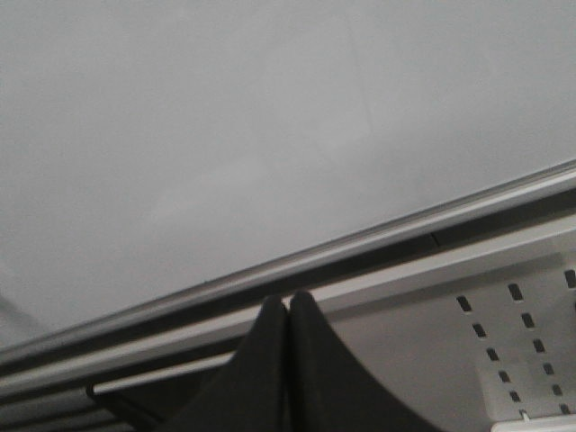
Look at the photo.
Would the spot at pixel column 192, row 46 be more than 0.16 m from the camera in this shot? Answer in JSON. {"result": true}
Would the spot at pixel column 130, row 83 be more than 0.44 m from the camera in this shot? Answer in JSON. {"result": false}
Would the spot at pixel column 300, row 213 be more than 0.2 m from the camera in this shot? Answer in JSON. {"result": true}
Would the spot at pixel column 337, row 341 be more than 0.12 m from the camera in this shot? Answer in JSON. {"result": false}
